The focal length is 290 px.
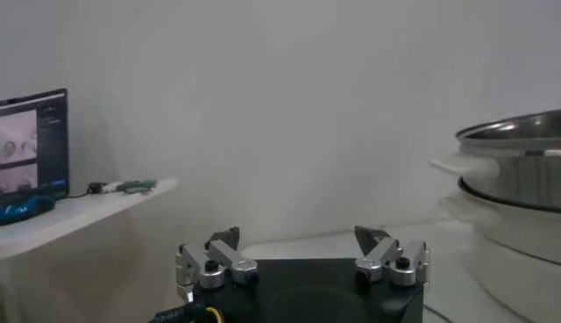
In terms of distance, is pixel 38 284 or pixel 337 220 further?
pixel 38 284

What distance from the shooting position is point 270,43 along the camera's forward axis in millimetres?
660

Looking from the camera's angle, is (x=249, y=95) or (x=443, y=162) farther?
(x=249, y=95)

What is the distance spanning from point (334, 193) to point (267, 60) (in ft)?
1.15

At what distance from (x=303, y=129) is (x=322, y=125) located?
4.4 centimetres

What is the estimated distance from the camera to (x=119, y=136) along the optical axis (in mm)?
751

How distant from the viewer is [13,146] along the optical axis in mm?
665

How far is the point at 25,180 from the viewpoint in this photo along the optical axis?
2.114 feet

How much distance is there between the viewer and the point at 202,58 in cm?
68.9

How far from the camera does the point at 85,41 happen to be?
0.73m

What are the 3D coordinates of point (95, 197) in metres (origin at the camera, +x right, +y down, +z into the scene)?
(-0.348, 0.062, 0.527)

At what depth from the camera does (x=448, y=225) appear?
621mm

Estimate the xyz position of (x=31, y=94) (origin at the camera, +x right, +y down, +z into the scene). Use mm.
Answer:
(-684, -189, 773)

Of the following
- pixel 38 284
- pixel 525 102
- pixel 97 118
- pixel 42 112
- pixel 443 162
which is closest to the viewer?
pixel 443 162

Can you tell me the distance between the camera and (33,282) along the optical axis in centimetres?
85.5

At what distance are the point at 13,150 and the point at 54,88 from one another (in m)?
0.20

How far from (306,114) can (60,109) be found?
0.57 meters

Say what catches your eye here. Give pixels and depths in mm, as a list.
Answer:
- screen [33,140]: 659 mm
